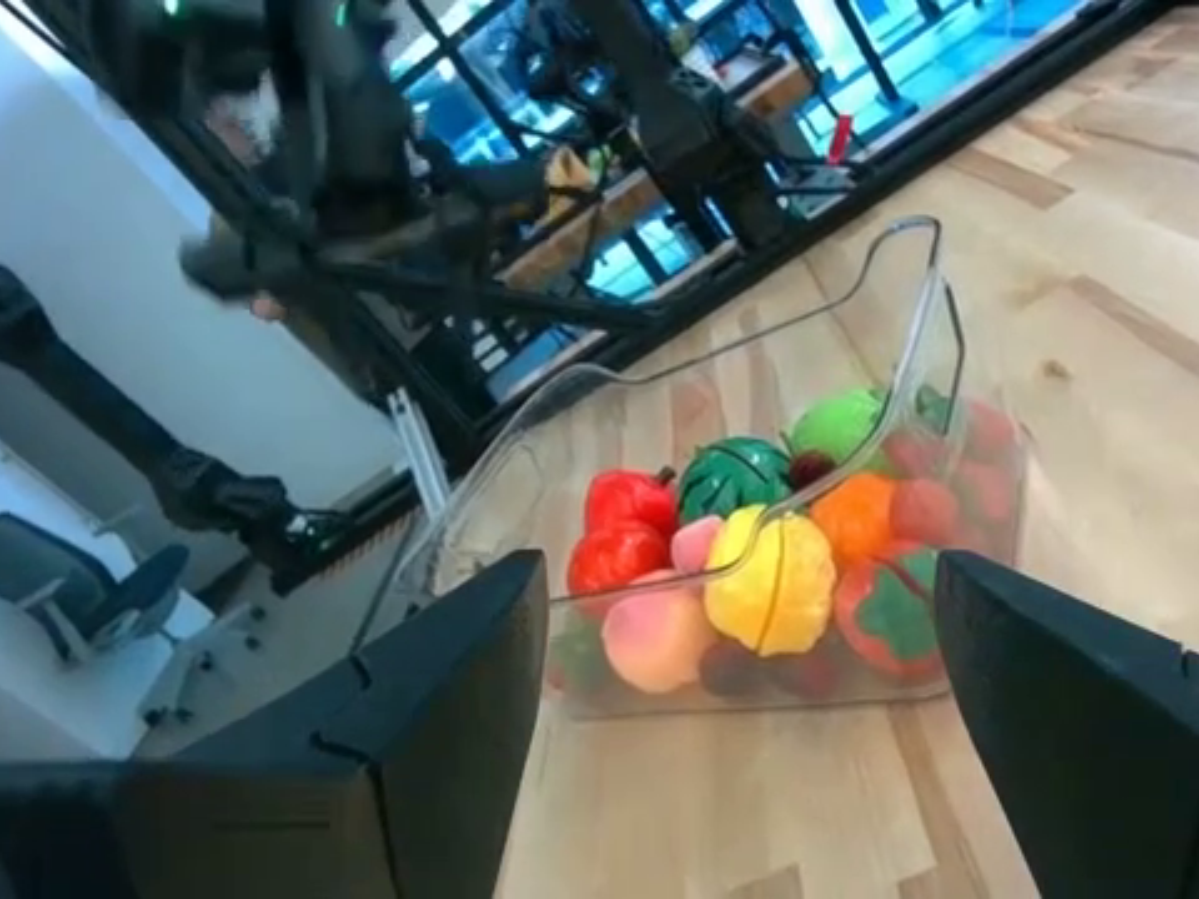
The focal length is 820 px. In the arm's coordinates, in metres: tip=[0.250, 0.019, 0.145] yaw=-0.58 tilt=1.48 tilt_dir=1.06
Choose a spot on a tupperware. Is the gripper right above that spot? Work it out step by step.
Tupperware: at (740, 535)
Spot straight below the gripper: below the image
Offset right in the image ≈ -0.051 m
Offset up in the image ≈ 0.170 m
Image right, in the arm's axes = (cos(yaw), sin(yaw)) = (cos(-0.58), sin(-0.58)) = (0.836, -0.548)
Image up, in the arm's axes = (-sin(yaw), cos(yaw)) = (0.548, 0.836)
Move = offset right · image right + offset up · image up = -0.051 · (0.836, -0.548) + 0.170 · (0.548, 0.836) = (0.051, 0.170) m
Goal = tip + move = (0.250, 0.019) + (0.051, 0.170) = (0.301, 0.189) m
Distance to move = √(0.051² + 0.170²) = 0.177 m
Lined up (within 0.02 m)? 0.177 ≥ 0.02, so no
